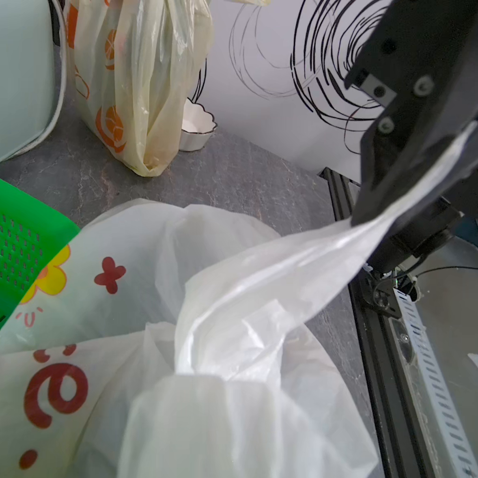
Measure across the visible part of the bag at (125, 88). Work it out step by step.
Real span ≈ 16.5 cm
Edges: (70, 88), (190, 88)
Span in pixels = 190 - 70 = 120 px
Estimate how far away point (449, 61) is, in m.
0.097
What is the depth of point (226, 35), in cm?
58.7
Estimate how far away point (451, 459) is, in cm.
30.5
